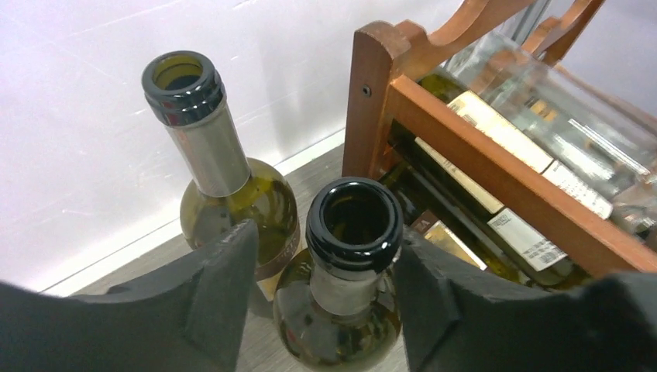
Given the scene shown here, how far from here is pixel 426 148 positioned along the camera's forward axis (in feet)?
0.81

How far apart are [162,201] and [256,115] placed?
148mm

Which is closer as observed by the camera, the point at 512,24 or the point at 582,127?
the point at 582,127

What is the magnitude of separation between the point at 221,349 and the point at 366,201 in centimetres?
6.3

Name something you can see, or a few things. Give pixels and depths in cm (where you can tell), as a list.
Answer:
- dark green glass wine bottle [345, 294]
- reddish-brown wooden wine rack [371, 101]: 20.3 cm

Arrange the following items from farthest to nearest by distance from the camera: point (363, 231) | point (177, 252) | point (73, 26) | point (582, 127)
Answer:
point (177, 252), point (582, 127), point (73, 26), point (363, 231)

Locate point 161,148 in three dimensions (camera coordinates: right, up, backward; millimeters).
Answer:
(-166, 40, -332)

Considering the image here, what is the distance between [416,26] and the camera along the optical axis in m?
0.18

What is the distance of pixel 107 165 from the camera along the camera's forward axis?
310mm

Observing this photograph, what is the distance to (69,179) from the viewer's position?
0.30 m

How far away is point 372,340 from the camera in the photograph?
15.8 centimetres

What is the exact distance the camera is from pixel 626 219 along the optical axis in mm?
256

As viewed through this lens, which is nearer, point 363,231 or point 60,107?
point 363,231

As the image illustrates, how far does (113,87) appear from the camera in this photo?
0.26 metres

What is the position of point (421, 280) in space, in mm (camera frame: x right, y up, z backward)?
(26, -26, -95)

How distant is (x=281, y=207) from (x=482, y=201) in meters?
0.14

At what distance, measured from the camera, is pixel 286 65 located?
353 mm

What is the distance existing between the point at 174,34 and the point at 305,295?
9.02 inches
